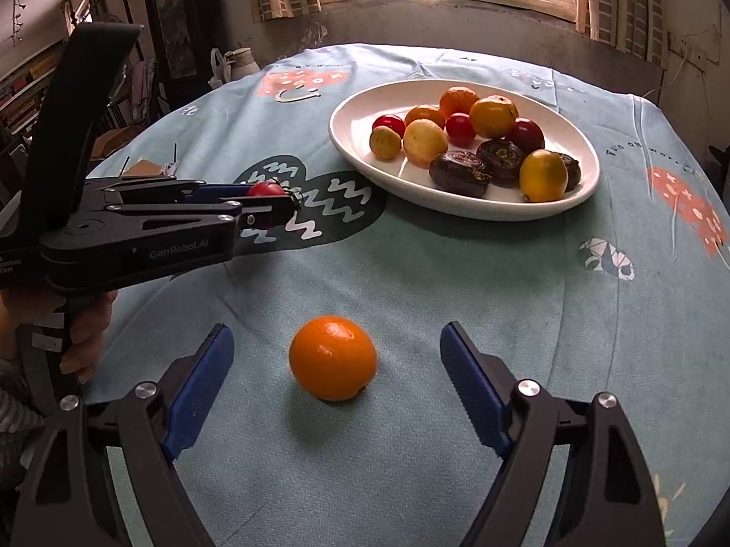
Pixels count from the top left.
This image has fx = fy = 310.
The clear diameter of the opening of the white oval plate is 248 millimeters.
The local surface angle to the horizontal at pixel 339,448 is 0 degrees.
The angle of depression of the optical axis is 50 degrees.
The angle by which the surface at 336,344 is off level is 18 degrees.
